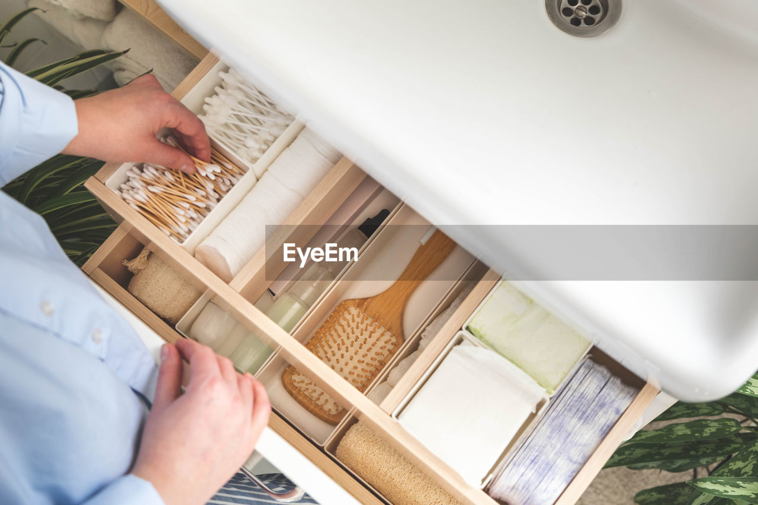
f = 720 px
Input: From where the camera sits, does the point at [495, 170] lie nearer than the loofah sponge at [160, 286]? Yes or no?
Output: yes
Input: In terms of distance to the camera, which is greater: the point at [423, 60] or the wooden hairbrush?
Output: wooden hairbrush
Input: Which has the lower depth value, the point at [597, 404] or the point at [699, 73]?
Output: point at [699, 73]
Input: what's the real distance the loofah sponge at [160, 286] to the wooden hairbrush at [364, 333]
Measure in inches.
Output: 8.6
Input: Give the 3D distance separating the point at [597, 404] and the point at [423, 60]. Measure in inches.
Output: 13.2
